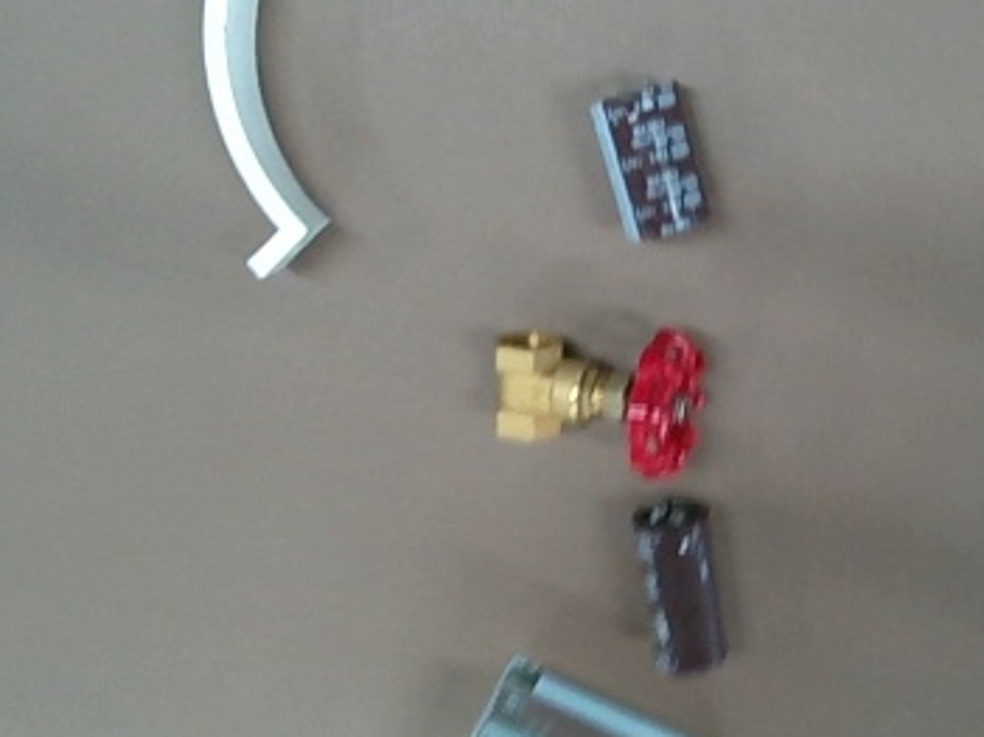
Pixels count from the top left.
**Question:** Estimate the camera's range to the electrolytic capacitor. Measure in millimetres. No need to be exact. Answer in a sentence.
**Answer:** I'd estimate 400 mm.

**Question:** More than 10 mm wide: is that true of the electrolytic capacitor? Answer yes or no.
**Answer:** Yes

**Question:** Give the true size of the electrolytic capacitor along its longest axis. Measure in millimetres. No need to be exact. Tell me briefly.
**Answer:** 68 mm, roughly.

